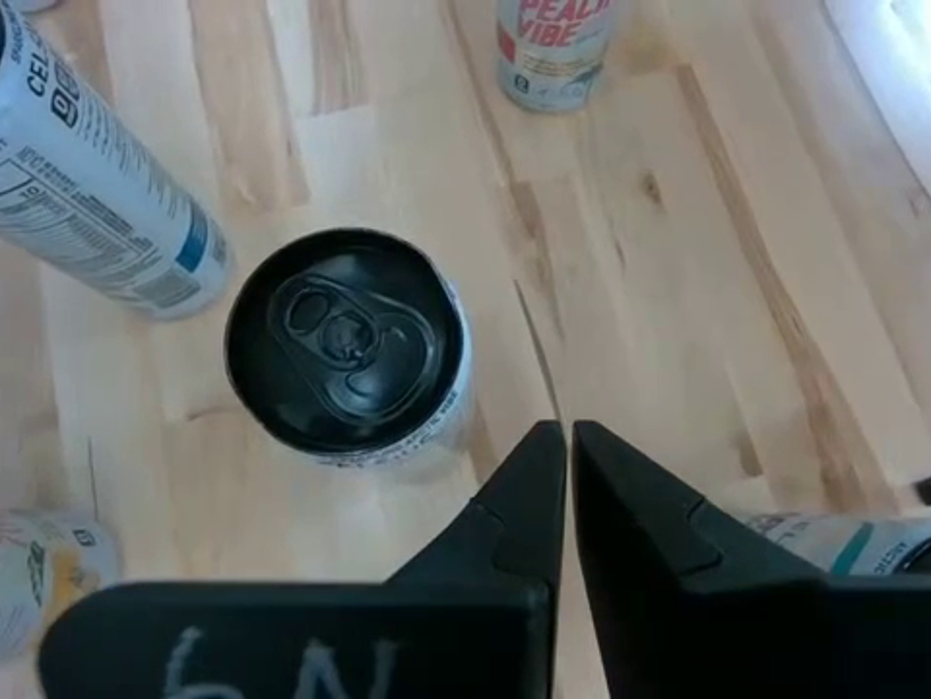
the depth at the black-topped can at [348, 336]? 5.8 in
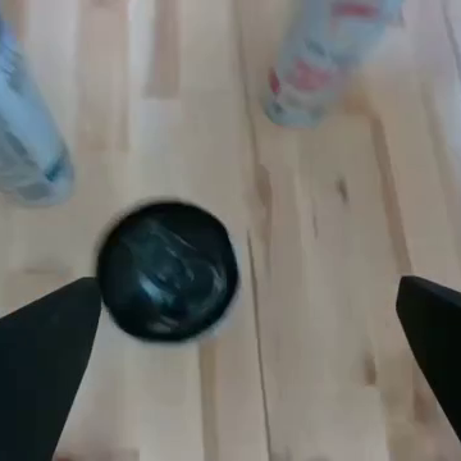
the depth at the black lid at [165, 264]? 6.2 in
